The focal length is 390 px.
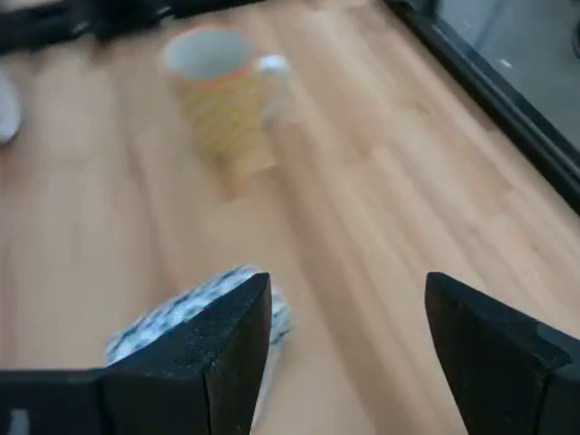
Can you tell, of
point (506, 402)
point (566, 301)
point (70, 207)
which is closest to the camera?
point (506, 402)

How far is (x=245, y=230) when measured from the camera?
37.4cm

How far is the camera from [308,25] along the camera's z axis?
1.814 ft

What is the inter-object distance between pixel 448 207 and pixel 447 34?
0.967ft

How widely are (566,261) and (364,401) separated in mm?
229

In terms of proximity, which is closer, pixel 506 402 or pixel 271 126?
pixel 506 402

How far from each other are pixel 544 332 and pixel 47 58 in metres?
0.62

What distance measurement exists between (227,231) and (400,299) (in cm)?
16.9

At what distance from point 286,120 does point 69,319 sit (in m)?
0.29

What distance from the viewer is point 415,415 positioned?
0.28 m

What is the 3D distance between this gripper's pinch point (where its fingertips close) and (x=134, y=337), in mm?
182

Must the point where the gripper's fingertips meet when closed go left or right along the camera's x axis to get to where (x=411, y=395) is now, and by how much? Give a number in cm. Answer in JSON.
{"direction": "right", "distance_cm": 7.4}

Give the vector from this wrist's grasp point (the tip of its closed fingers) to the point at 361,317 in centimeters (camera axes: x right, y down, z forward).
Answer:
(4.2, 6.4, 21.5)

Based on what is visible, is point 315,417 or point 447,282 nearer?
point 447,282

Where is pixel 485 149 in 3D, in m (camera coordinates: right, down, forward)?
(0.217, -0.076, 0.419)

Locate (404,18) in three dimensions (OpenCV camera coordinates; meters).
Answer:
(0.165, -0.285, 0.550)

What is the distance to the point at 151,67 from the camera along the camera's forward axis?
511 mm

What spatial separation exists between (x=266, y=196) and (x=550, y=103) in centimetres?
171.6

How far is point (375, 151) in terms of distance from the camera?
0.42 m

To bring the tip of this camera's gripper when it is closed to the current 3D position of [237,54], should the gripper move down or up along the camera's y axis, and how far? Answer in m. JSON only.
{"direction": "up", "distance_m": 0.167}

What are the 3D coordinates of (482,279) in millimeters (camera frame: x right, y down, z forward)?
(172, 56, 336)

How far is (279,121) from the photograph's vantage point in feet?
1.48

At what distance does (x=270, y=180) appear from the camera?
0.41 m

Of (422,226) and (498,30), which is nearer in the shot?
(422,226)

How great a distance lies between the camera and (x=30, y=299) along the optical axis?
34.4 cm

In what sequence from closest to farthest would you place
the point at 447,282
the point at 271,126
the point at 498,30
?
the point at 447,282 → the point at 271,126 → the point at 498,30

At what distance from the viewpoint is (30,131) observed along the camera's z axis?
1.490ft
